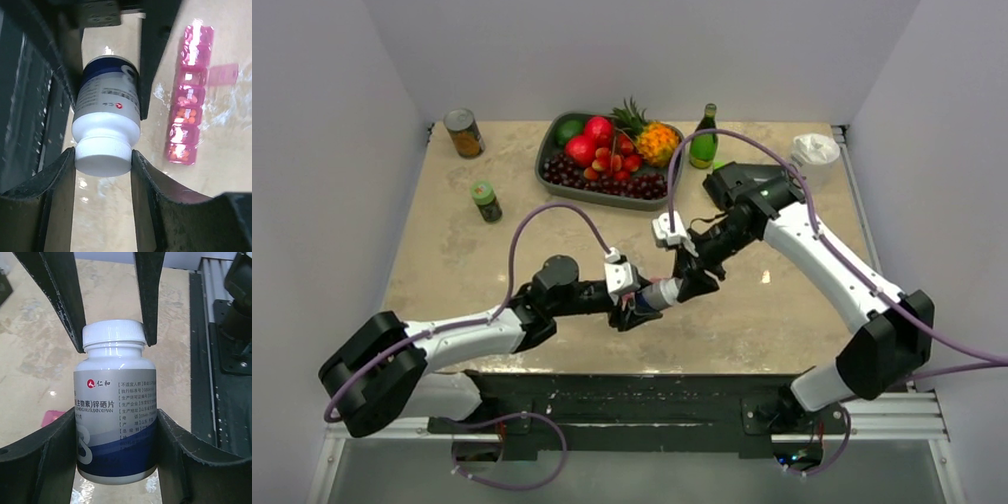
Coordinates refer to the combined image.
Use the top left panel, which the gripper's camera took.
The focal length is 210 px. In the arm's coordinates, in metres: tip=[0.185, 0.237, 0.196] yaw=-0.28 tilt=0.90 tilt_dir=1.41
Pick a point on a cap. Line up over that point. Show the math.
Cap: at (103, 163)
Going straight down, the gripper lands at: (122, 142)
Gap right in the picture ≈ 0.002 m
Gap up in the picture ≈ -0.005 m
Picture right, in the arm's axes = (cos(yaw), sin(yaw)) = (cos(-0.28), sin(-0.28)) = (0.961, -0.276)
Picture up, in the arm's axes = (-sin(yaw), cos(yaw)) = (0.276, 0.961)
Move = gap right · picture right + gap up · picture up = 0.002 · (0.961, -0.276) + (-0.005) · (0.276, 0.961) = (0.001, -0.005) m
New position = tip + move = (0.185, 0.237) + (0.001, -0.005) = (0.186, 0.232) m
Distance to move = √(0.001² + (-0.005)²) = 0.005 m
Lined up before the move (within 0.02 m)? 0.005 < 0.02, so yes
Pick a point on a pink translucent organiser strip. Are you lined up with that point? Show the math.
Pink translucent organiser strip: at (188, 100)
Going straight down, the gripper lands at: (122, 142)
Gap right in the picture ≈ 0.098 m
Gap up in the picture ≈ 0.060 m
Picture right, in the arm's axes = (cos(yaw), sin(yaw)) = (cos(-0.28), sin(-0.28)) = (0.961, -0.276)
Picture up, in the arm's axes = (-sin(yaw), cos(yaw)) = (0.276, 0.961)
Move = gap right · picture right + gap up · picture up = 0.098 · (0.961, -0.276) + 0.060 · (0.276, 0.961) = (0.111, 0.031) m
New position = tip + move = (0.185, 0.237) + (0.111, 0.031) = (0.296, 0.268) m
Distance to move = √(0.111² + 0.031²) = 0.115 m
Lined up (within 0.02 m)? 0.115 ≥ 0.02, so no
